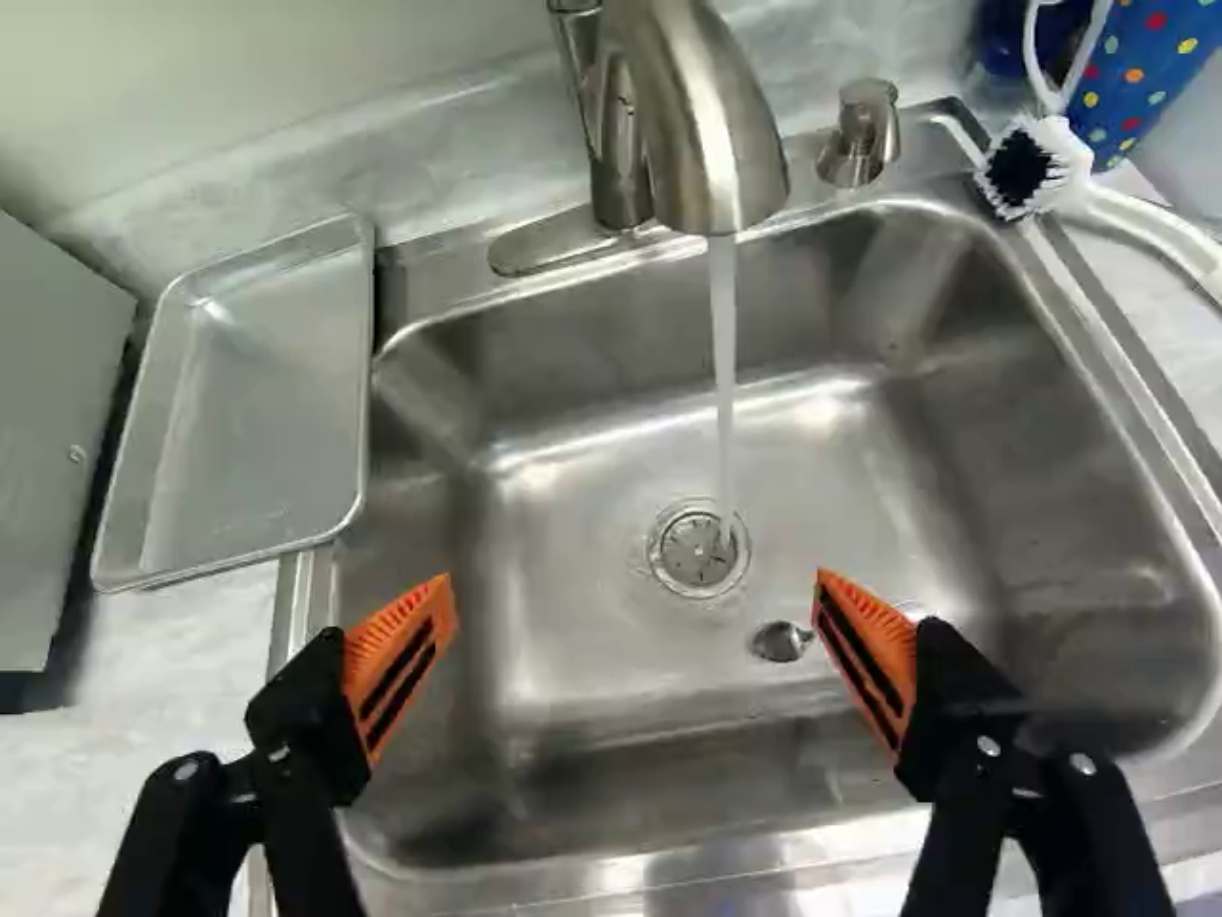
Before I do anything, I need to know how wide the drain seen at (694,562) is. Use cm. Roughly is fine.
11
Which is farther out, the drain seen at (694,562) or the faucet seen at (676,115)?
drain
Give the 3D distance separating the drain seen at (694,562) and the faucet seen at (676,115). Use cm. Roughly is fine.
42
